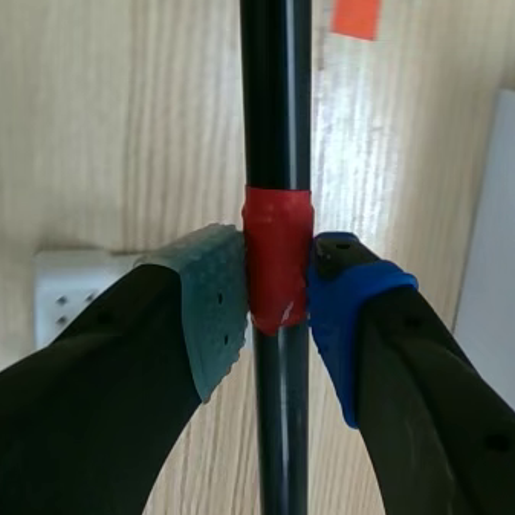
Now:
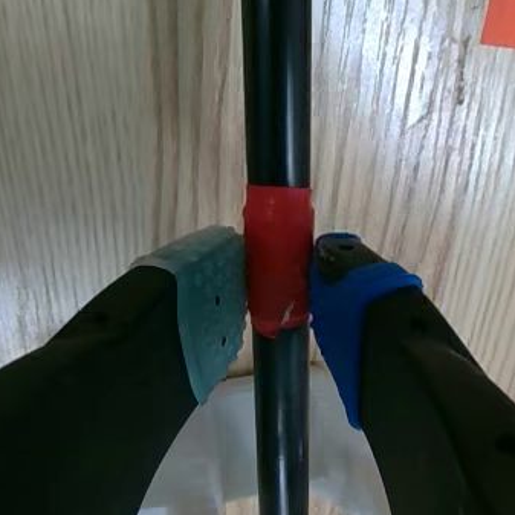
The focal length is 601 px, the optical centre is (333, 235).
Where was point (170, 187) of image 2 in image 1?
[133, 107]
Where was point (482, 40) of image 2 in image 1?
[332, 29]
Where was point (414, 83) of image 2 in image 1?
hidden
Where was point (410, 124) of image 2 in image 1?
hidden
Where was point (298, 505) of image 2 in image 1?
on the gripper
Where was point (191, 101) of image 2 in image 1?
[150, 51]
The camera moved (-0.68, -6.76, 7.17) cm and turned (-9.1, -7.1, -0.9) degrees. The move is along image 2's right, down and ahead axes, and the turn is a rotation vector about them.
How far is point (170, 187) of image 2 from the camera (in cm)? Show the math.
Same point in image 1: (133, 107)
Lens distortion: small
Corrected for the turn = (133, 107) rotated by (9.1, 7.1, 0.9) degrees = (208, 6)
Parallax in y = 6 - 187 = -181 px
Pixels from centre = 6 - 235 = -229 px
Depth = (focal length × move down - pixels from centre × move ahead) / parallax = (601 × (-6.76) - (-229) × 7.17) / (-181) = (-4062.76 - (-1641.93)) / (-181) = -2420.83 / (-181) = 13.4 cm
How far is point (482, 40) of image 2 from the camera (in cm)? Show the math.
Same point in image 1: (332, 29)
Lens distortion: small
Corrected for the turn = (332, 29) rotated by (9.1, 7.1, 0.9) degrees = (414, -87)
Parallax in y = -87 - 40 = -127 px
Pixels from centre = -87 - 235 = -322 px
Depth = (focal length × move down - pixels from centre × move ahead) / parallax = (601 × (-6.76) - (-322) × 7.17) / (-127) = (-4062.76 - (-2308.74)) / (-127) = -1754.02 / (-127) = 13.8 cm
